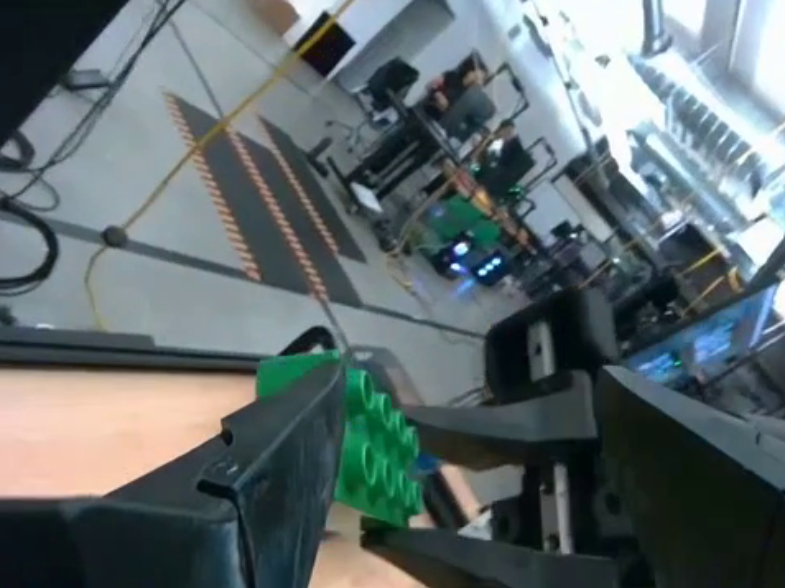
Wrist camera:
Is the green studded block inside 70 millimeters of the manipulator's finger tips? yes
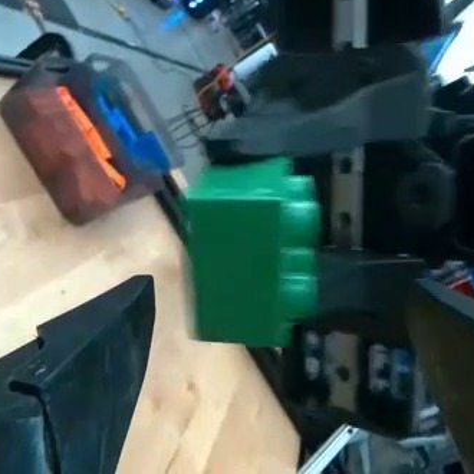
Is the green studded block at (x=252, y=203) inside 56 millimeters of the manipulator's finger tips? yes
